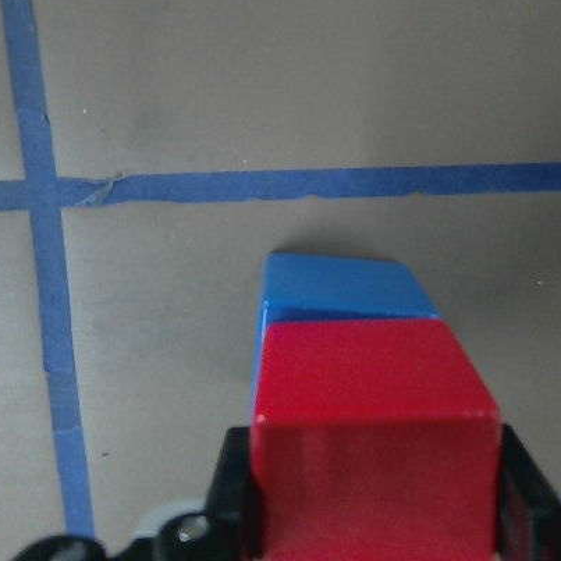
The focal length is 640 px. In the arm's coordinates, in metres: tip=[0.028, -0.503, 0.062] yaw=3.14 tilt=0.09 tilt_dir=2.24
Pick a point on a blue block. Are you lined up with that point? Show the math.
Blue block: at (306, 288)
Going straight down, the gripper lands at: (369, 464)
Error right in the picture ≈ -0.014 m
Error up in the picture ≈ 0.037 m
Picture right, in the arm's axes = (cos(yaw), sin(yaw)) = (cos(3.14), sin(3.14)) = (-1.000, 0.002)
Picture up, in the arm's axes = (-sin(yaw), cos(yaw)) = (-0.002, -1.000)
Move = error right × picture right + error up × picture up = -0.014 × (-1.000, 0.002) + 0.037 × (-0.002, -1.000) = (0.014, -0.037) m
New position = tip + move = (0.028, -0.503) + (0.014, -0.037) = (0.042, -0.540) m
Length of the move = √(0.014² + (-0.037)²) = 0.040 m
Lined up (within 0.02 m)? 0.040 ≥ 0.02, so no
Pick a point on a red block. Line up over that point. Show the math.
Red block: at (375, 441)
Going straight down, the gripper lands at: (369, 464)
Error right in the picture ≈ -0.003 m
Error up in the picture ≈ 0.022 m
Picture right, in the arm's axes = (cos(yaw), sin(yaw)) = (cos(3.14), sin(3.14)) = (-1.000, 0.002)
Picture up, in the arm's axes = (-sin(yaw), cos(yaw)) = (-0.002, -1.000)
Move = error right × picture right + error up × picture up = -0.003 × (-1.000, 0.002) + 0.022 × (-0.002, -1.000) = (0.003, -0.022) m
New position = tip + move = (0.028, -0.503) + (0.003, -0.022) = (0.031, -0.525) m
Length of the move = √(0.003² + (-0.022)²) = 0.022 m
Lined up already (within 0.02 m)? 0.022 ≥ 0.02, so no
